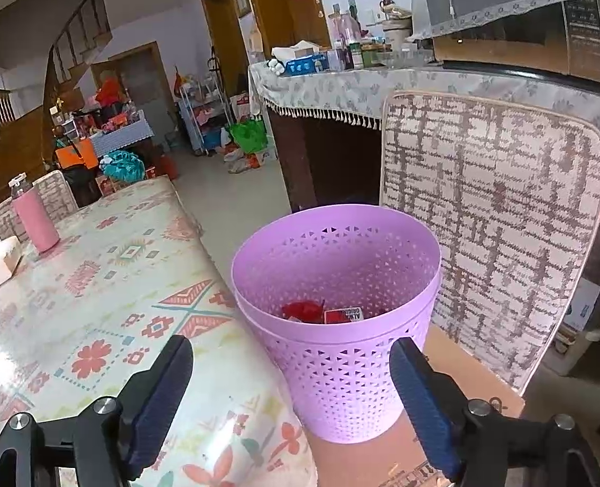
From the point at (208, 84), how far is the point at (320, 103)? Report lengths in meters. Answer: about 3.144m
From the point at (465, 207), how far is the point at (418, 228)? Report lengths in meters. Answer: about 0.189m
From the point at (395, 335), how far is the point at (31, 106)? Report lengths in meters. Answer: about 5.831m
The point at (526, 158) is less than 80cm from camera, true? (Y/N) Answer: Y
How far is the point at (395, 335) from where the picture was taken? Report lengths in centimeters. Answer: about 24.3cm
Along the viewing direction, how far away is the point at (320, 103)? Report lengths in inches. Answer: about 49.5in
